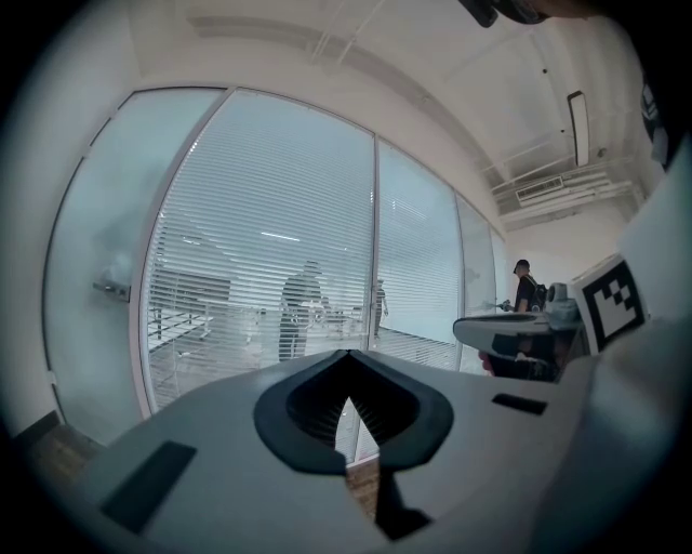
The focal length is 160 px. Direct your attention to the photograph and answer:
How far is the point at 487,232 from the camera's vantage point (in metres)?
1.828

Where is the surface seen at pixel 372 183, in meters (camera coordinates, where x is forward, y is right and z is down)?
(0.919, 0.156, -0.568)

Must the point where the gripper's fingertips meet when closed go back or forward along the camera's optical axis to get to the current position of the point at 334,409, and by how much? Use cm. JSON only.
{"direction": "back", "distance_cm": 2.3}

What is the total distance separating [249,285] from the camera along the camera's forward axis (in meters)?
0.581

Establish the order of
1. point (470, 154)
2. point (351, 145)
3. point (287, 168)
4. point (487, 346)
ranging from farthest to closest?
1. point (470, 154)
2. point (351, 145)
3. point (287, 168)
4. point (487, 346)

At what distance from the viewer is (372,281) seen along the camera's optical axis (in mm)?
848

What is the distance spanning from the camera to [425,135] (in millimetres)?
1380

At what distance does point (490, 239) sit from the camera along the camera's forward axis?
1.852 metres

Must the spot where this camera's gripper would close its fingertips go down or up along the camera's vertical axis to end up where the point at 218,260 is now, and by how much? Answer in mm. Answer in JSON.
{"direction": "up", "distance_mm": 113}

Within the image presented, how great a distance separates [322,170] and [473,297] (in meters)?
1.717

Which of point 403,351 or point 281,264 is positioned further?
point 403,351

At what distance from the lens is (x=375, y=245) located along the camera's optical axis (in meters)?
0.879

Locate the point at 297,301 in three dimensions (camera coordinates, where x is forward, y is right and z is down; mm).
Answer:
(670, -208, 109)

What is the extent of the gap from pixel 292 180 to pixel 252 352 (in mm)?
778

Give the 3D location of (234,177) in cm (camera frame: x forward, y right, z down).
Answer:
(56.2, -48.9, -42.4)

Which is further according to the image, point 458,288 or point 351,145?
point 458,288

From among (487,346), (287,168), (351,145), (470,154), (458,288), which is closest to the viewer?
(487,346)

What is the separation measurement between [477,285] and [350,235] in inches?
61.06

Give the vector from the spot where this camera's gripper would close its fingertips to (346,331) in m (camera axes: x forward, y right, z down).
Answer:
(0.653, -0.010, 0.217)

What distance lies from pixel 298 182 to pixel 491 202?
329.8 centimetres

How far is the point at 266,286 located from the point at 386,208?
0.808 metres

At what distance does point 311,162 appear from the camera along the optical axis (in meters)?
0.745

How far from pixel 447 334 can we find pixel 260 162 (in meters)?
1.651

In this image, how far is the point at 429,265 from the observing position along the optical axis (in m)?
1.102

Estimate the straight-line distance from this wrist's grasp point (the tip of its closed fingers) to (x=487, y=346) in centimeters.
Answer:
12.3

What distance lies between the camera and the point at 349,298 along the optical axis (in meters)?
0.787

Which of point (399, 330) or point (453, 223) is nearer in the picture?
point (399, 330)
